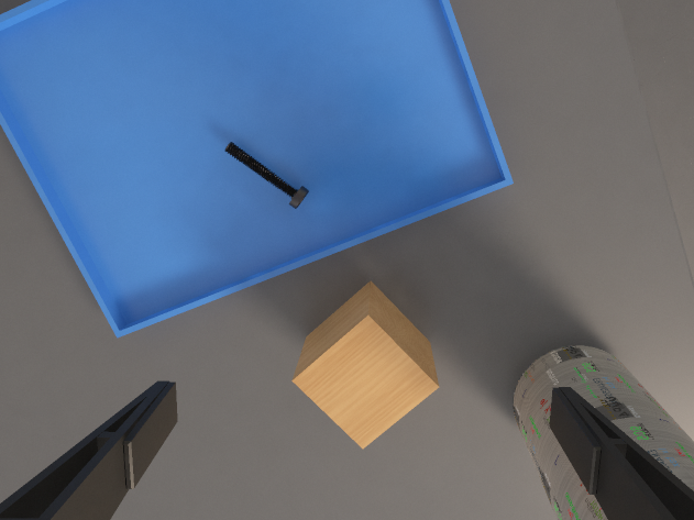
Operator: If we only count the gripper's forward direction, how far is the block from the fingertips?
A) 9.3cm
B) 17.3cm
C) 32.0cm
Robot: A)
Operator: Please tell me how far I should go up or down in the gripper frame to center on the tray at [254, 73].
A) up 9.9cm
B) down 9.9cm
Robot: A)
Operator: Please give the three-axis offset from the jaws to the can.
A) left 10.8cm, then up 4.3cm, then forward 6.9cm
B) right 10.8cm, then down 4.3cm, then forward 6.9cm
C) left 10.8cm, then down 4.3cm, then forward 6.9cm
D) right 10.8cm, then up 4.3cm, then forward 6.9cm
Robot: B)
